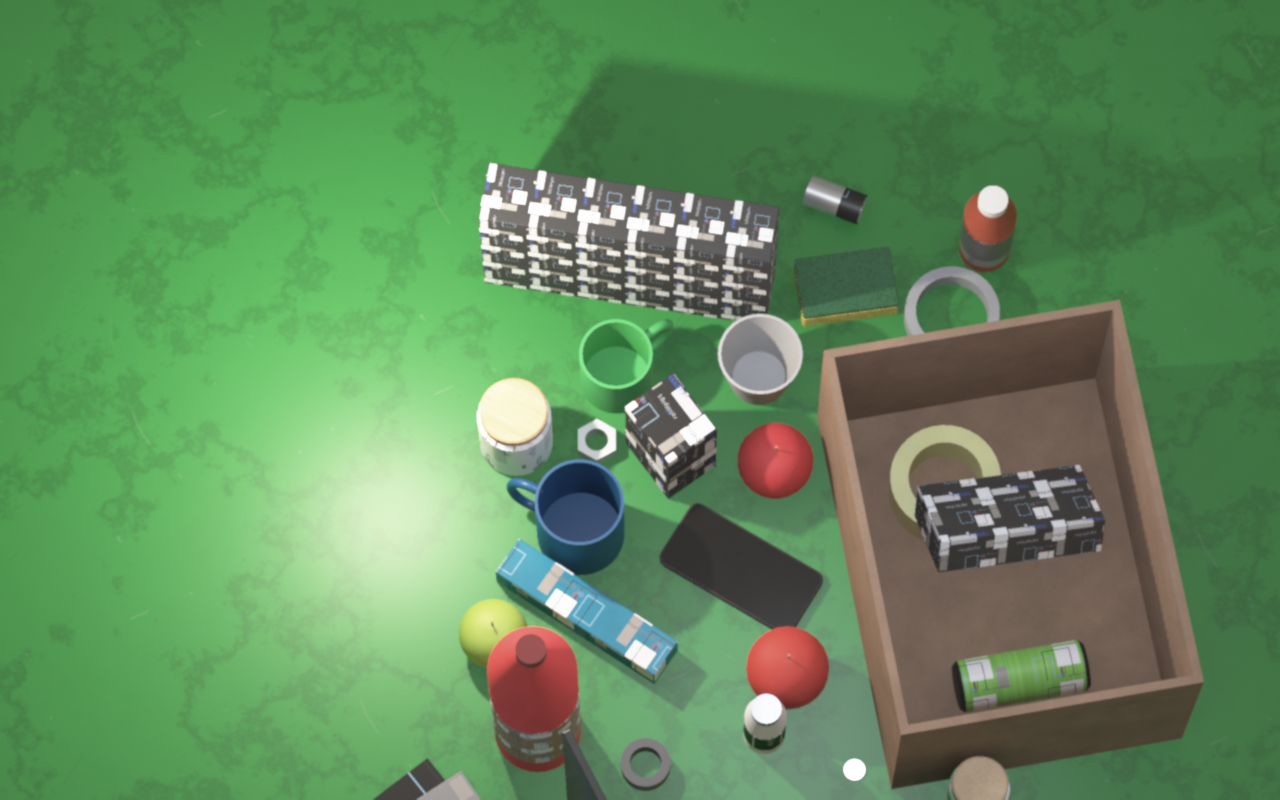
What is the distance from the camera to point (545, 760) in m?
5.165

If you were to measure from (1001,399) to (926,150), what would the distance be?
0.286 metres

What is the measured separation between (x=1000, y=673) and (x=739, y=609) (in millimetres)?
278

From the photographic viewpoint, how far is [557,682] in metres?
4.972

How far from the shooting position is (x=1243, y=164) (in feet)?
17.751

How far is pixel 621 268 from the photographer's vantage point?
17.257 ft

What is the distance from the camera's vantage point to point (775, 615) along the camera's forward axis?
525.0 cm

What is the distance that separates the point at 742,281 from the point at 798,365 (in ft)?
0.347

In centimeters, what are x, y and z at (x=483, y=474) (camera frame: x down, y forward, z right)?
(7.7, 530.7, -16.1)

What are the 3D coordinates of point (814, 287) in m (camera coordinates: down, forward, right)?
(-0.117, 5.336, 0.181)

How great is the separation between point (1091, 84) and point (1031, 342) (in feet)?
1.267

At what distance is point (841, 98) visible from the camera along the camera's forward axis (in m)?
5.435

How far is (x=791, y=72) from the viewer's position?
544.5cm

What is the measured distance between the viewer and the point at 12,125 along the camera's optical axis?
213.73 inches
